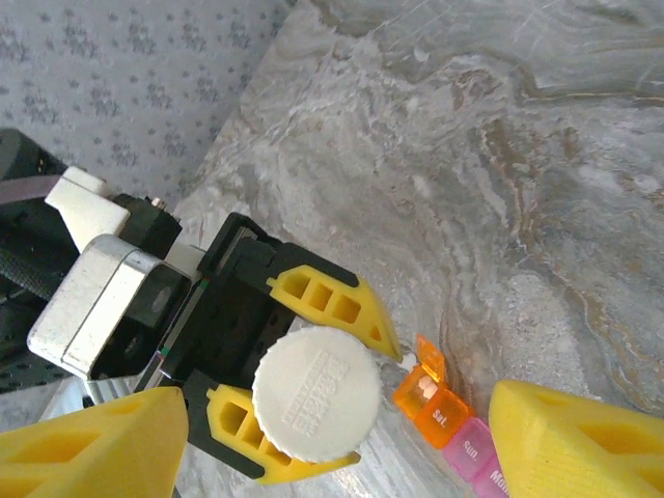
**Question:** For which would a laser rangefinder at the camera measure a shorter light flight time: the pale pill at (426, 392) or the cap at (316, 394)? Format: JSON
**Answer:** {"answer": "the cap"}

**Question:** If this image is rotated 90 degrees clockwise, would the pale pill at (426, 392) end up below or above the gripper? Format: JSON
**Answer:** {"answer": "below"}

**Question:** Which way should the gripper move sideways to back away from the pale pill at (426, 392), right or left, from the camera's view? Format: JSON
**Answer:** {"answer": "left"}

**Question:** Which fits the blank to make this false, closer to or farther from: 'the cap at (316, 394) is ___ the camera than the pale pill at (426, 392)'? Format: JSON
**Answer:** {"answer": "farther from"}

